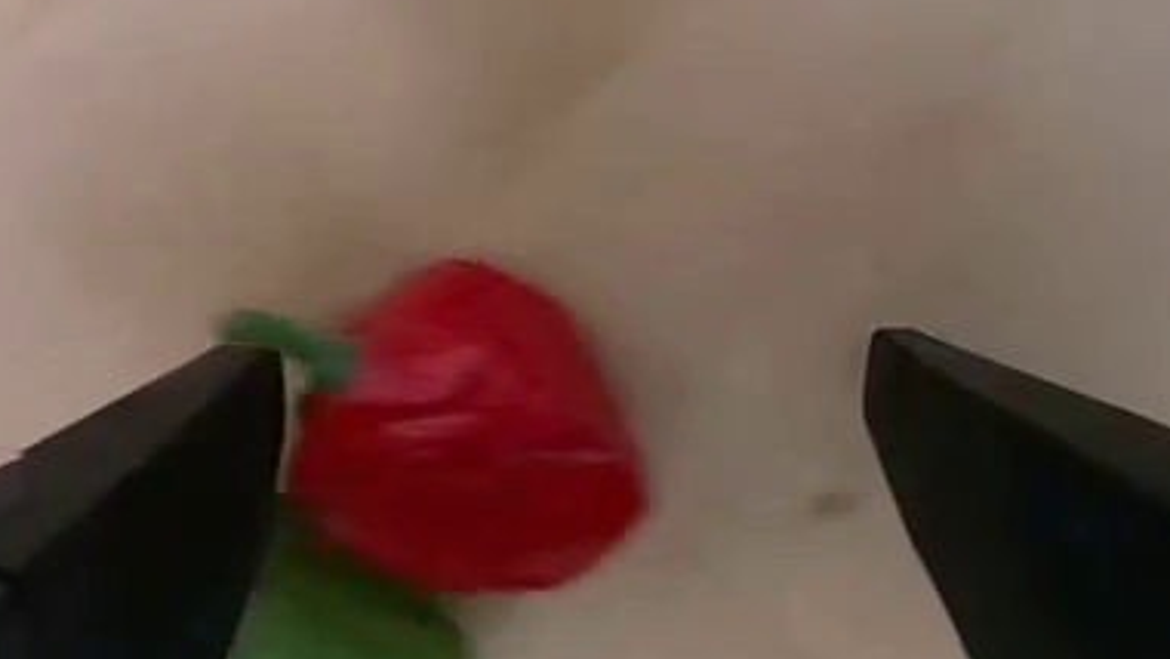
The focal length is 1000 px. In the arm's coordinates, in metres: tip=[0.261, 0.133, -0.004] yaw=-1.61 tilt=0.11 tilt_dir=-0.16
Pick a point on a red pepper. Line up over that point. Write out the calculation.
Red pepper: at (466, 460)
Where the gripper would land: (578, 393)
Error right in the picture ≈ -0.012 m
Error up in the picture ≈ 0.000 m
Picture right, in the arm's axes = (cos(yaw), sin(yaw)) = (cos(-1.61), sin(-1.61)) = (-0.039, -0.999)
Picture up, in the arm's axes = (-sin(yaw), cos(yaw)) = (0.999, -0.039)
Move = error right · picture right + error up · picture up = -0.012 · (-0.039, -0.999) + 0.000 · (0.999, -0.039) = (0.000, 0.012) m
Goal = tip + move = (0.261, 0.133) + (0.000, 0.012) = (0.261, 0.145) m
Distance to move = √(0.000² + 0.012²) = 0.012 m
Lined up before the move (within 0.02 m)? 0.012 < 0.02, so yes
